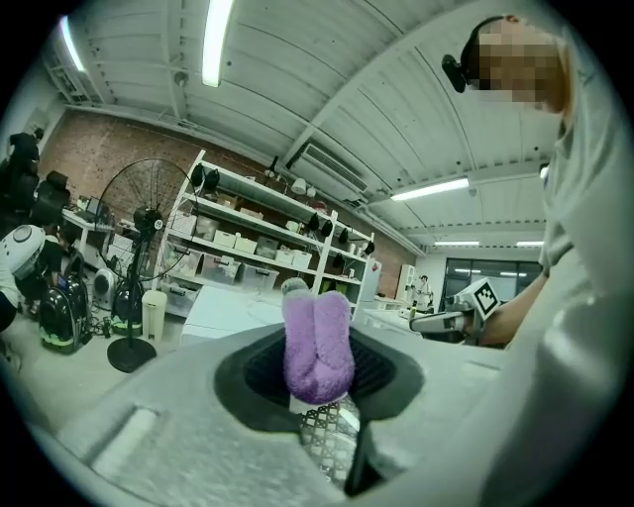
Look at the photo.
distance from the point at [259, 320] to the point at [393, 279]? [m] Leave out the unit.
5.0

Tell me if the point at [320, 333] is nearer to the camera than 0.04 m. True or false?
False

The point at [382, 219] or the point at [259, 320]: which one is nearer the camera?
point at [259, 320]

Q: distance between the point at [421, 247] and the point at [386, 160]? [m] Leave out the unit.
4.4

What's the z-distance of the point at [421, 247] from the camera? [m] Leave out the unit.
5.0

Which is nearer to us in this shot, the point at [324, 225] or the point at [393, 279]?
point at [324, 225]

